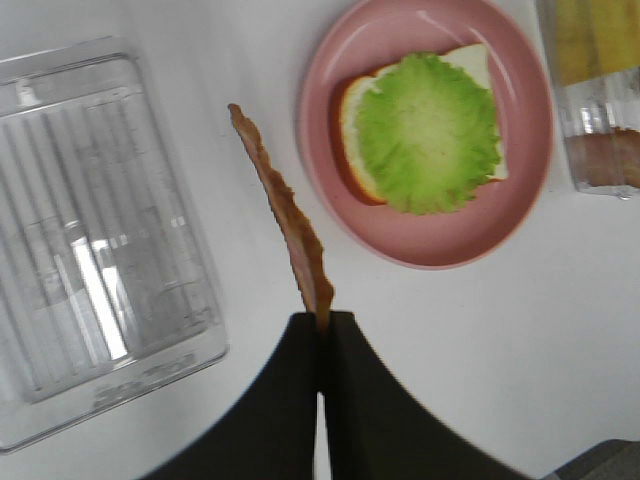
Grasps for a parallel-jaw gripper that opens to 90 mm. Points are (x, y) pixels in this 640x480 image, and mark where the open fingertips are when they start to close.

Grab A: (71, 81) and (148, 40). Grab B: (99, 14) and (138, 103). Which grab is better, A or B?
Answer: B

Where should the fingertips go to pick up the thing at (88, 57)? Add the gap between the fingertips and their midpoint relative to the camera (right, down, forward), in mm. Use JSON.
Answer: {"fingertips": [[69, 29], [105, 102]], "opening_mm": 46, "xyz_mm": [-139, -91, 300]}

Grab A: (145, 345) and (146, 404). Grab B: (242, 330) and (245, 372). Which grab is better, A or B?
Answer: A

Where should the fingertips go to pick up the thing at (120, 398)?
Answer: [[150, 349], [156, 393]]

